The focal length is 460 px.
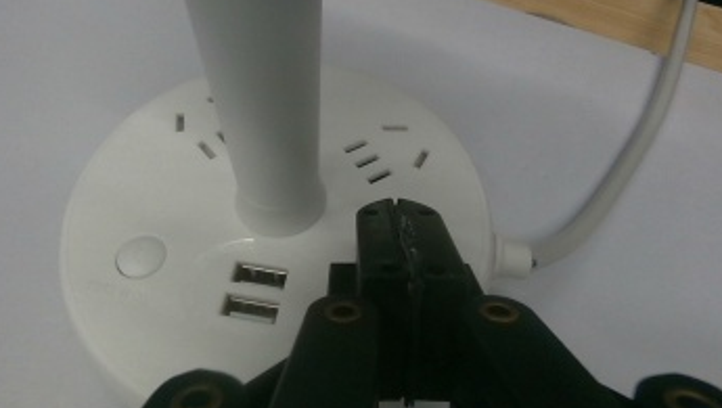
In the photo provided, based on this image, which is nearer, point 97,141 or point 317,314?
point 317,314

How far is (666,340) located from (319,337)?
0.424 ft

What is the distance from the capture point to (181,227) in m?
0.117

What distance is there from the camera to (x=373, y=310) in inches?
2.87

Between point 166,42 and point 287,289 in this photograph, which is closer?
point 287,289

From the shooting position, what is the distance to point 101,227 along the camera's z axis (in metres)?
0.116

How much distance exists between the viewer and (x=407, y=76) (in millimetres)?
201

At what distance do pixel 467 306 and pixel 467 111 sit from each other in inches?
5.20

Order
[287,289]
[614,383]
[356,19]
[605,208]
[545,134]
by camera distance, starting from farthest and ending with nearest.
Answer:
[356,19] > [545,134] > [605,208] > [614,383] > [287,289]

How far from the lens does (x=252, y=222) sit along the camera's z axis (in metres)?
0.116

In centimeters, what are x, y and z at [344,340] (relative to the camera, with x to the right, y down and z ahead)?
(-0.2, 2.0, 6.6)

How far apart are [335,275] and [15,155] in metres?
0.138

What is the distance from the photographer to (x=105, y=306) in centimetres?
10.5

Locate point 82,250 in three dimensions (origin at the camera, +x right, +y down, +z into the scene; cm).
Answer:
(-7.1, 1.2, 11.2)

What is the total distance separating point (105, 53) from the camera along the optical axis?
0.195 m

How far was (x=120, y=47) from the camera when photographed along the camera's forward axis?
0.198m

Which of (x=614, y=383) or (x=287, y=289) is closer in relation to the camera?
(x=287, y=289)

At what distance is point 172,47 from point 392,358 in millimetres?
179

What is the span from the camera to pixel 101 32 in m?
0.202

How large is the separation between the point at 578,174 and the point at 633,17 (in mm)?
158

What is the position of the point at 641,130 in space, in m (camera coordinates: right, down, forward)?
(0.114, -0.030, 0.188)

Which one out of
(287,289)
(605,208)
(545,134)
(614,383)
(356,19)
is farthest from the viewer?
(356,19)

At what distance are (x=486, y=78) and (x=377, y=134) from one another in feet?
0.292
